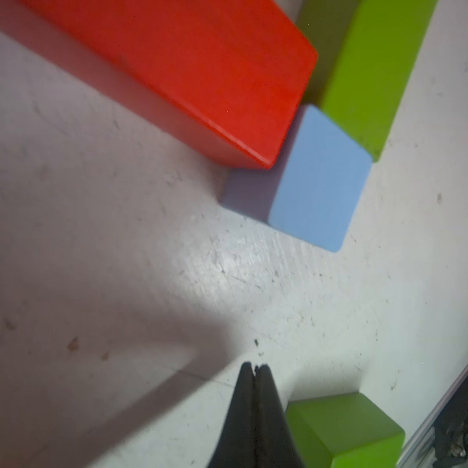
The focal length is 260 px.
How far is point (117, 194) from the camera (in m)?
0.070
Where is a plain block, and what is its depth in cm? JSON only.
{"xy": [303, 197], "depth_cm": 7.0}
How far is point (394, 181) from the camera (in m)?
0.133
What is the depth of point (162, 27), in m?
0.049
